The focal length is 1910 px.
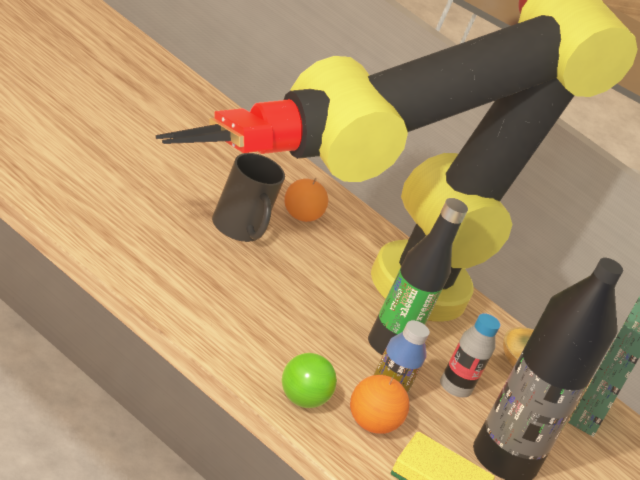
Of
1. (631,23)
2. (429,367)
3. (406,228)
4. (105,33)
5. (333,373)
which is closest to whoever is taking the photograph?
(333,373)

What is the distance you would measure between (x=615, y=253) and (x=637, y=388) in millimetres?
212

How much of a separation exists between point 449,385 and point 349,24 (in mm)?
807

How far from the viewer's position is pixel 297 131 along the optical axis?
7.410 feet

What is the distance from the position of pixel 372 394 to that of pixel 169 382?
1260 millimetres

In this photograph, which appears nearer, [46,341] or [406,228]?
[406,228]

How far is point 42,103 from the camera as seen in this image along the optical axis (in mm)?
2651

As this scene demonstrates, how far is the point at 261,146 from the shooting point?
2.224 m

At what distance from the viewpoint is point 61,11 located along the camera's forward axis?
2.872m

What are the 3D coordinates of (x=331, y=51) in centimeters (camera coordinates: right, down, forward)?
(1.9, -30.3, 307.4)

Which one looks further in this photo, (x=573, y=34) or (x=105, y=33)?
(x=105, y=33)

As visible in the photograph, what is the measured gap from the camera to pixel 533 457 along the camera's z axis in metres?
2.324

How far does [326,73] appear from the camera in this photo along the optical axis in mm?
2295

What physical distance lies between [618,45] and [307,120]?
41.6 centimetres

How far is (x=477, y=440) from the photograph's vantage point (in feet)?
7.751

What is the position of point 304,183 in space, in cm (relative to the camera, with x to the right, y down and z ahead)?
(-2.1, -7.7, 262.0)

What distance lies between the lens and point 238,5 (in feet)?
10.382
